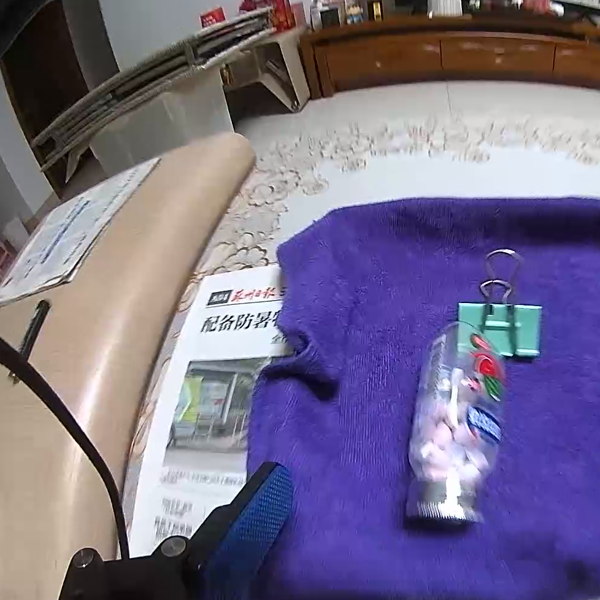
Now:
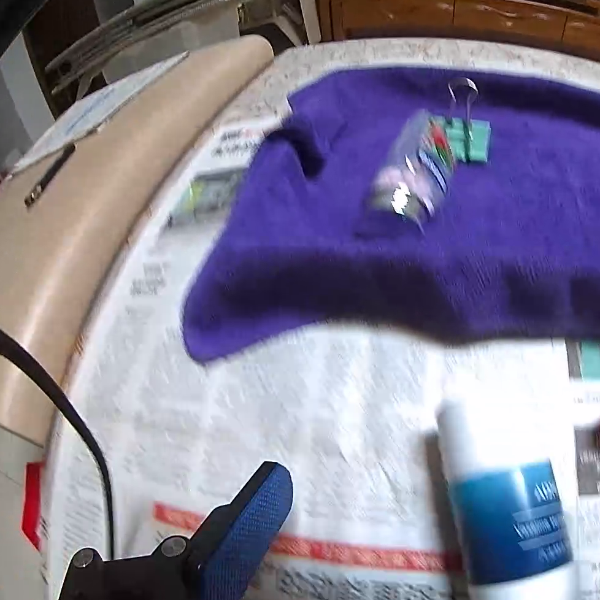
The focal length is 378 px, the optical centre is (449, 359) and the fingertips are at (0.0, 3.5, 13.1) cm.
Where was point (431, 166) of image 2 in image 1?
[482, 422]
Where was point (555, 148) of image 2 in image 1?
out of view
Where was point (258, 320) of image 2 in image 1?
out of view
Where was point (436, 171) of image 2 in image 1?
[487, 420]
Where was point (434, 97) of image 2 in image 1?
[459, 243]
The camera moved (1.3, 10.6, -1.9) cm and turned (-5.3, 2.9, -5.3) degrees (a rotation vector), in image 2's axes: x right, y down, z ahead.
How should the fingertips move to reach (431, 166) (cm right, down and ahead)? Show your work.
Match in image 1: (482, 422)
Lens distortion: too large to triangulate
Estimated depth ~ 16.9 cm
Right of the camera ~ -0.9 cm
Down from the camera ~ -9.5 cm
From the fingertips = (right, down, depth) - fingertips = (-0.9, -9.5, 16.9) - (0.0, 3.5, 13.1) = (-0.9, -13.0, 3.8) cm
Is that point where the fingertips would close? no
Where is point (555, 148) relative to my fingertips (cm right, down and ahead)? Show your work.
Match in image 1: out of view, so can't triangulate
Estimated depth ~ 23.0 cm
Right of the camera ~ 7.5 cm
Down from the camera ~ -14.9 cm
From the fingertips = (right, down, depth) - fingertips = (7.5, -14.9, 23.0) - (0.0, 3.5, 13.1) = (7.5, -18.4, 9.9) cm
Is that point where the fingertips would close? no
